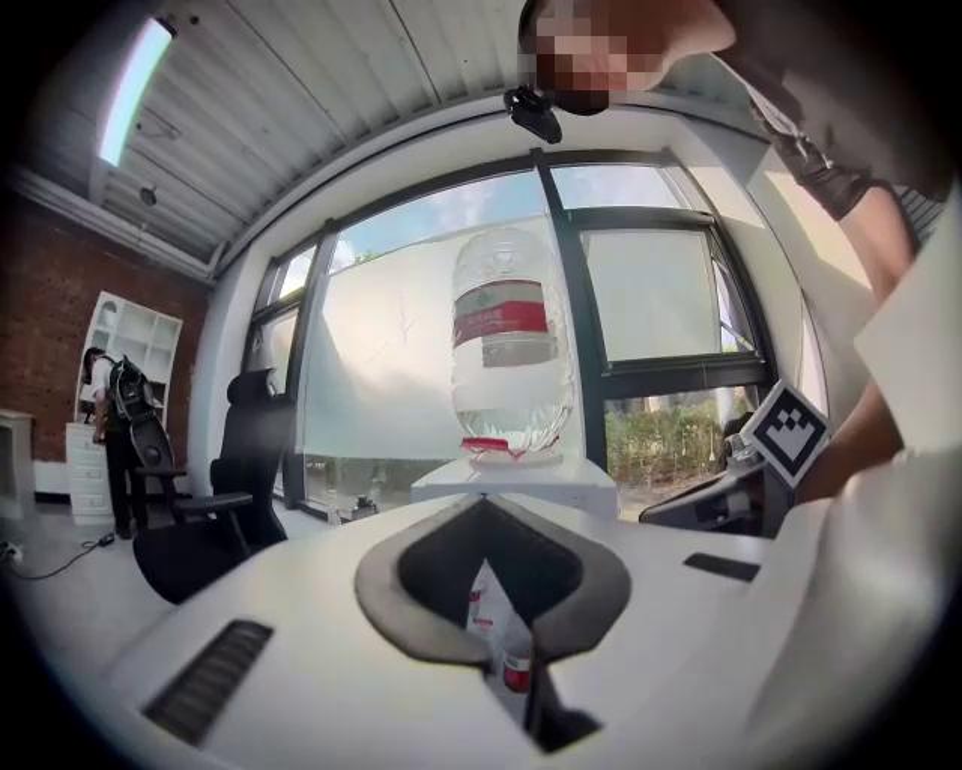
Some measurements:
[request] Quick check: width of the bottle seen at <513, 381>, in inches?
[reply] Roughly 8.3in.
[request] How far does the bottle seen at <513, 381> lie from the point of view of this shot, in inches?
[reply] Roughly 14.1in.
